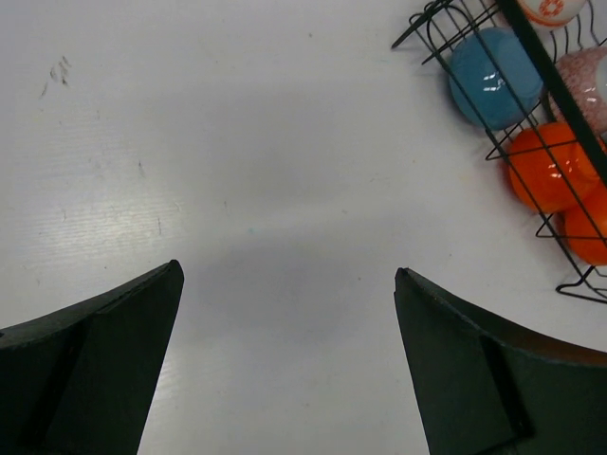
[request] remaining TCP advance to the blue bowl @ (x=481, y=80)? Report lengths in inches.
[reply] 11 inches
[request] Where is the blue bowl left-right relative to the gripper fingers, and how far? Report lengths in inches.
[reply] Right by 8 inches
